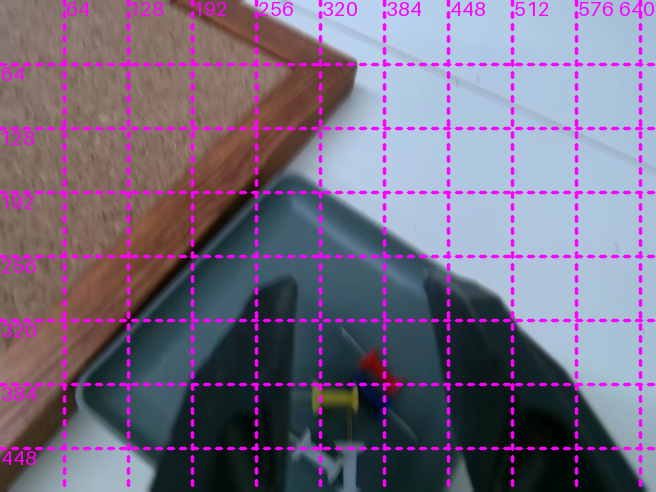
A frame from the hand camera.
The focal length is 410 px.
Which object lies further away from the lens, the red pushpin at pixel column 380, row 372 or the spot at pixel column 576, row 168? spot at pixel column 576, row 168
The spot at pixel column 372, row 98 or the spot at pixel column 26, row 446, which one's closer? spot at pixel column 26, row 446
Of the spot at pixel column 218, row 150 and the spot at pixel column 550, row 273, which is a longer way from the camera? spot at pixel column 550, row 273
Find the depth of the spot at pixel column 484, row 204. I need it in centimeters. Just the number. 16.6
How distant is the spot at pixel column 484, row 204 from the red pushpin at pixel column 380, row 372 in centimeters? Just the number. 8.6
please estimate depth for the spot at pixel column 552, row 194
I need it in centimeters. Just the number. 17.5
